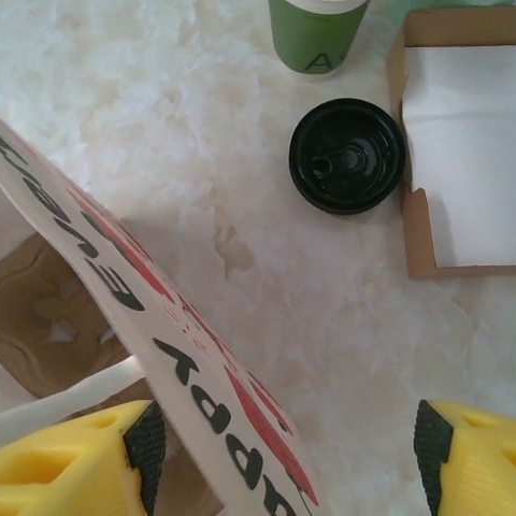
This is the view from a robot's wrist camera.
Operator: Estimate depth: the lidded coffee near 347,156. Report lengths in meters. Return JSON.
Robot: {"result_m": 0.343}
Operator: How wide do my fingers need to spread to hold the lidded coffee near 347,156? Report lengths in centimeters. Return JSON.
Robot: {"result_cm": 9.0}
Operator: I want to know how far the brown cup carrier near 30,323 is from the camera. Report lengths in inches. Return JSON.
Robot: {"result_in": 11.8}
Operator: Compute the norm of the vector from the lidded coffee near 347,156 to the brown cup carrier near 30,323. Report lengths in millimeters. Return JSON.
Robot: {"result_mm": 269}
